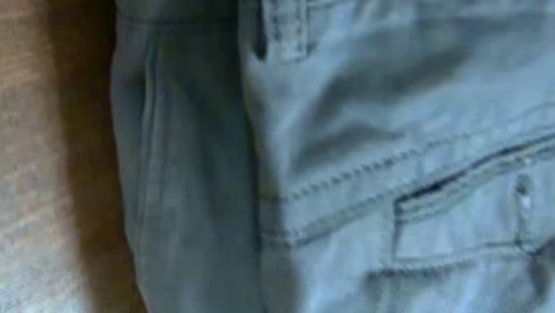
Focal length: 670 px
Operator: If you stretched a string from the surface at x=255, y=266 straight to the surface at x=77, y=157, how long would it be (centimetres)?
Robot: About 5.1 centimetres apart.
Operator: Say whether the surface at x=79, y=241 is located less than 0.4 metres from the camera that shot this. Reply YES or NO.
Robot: YES
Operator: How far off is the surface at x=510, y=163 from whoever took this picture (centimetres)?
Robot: The depth is 19.8 centimetres.
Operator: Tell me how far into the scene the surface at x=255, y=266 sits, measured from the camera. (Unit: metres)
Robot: 0.161 metres.
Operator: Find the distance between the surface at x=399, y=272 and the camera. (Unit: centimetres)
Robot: Roughly 17.6 centimetres from the viewpoint.
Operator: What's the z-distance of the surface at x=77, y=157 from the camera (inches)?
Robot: 6.3 inches.
